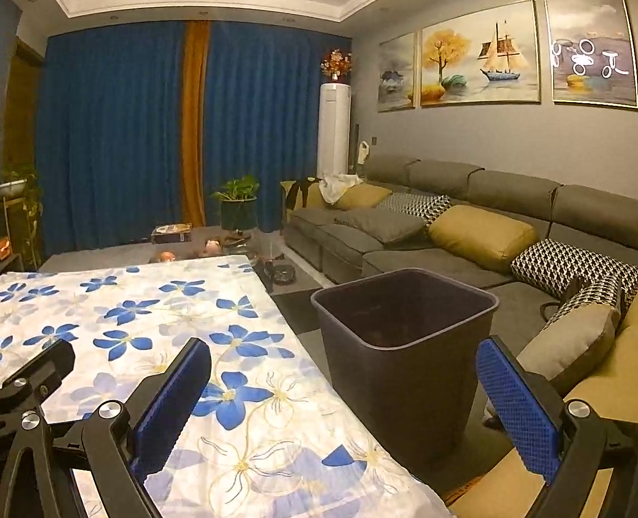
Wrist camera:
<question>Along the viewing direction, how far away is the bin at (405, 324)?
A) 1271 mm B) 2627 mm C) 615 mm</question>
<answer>C</answer>
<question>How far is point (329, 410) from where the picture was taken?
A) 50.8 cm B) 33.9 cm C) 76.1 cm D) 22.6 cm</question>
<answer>B</answer>
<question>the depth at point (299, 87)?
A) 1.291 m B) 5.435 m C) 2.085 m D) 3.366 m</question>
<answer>D</answer>
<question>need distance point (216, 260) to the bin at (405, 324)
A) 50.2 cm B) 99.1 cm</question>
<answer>A</answer>
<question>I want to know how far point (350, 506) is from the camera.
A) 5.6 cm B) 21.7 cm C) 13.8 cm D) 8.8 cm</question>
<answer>B</answer>
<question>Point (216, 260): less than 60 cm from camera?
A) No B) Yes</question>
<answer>A</answer>
